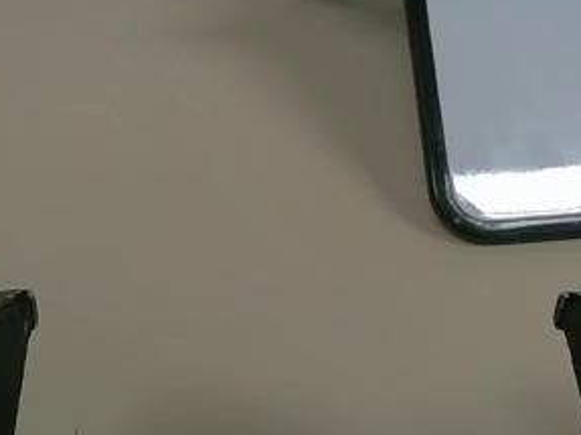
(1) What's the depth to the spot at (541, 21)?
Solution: Roughly 20.8 cm.
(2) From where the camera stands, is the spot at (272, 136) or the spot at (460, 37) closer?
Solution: Looks like the spot at (460, 37).
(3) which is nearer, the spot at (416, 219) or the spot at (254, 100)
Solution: The spot at (416, 219) is closer to the camera.
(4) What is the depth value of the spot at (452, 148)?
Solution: The camera is 19.8 cm from the spot at (452, 148).
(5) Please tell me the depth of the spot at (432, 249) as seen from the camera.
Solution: Somewhere near 20.2 cm.
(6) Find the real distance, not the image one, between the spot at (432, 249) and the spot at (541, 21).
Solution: It comes to 6.5 cm.
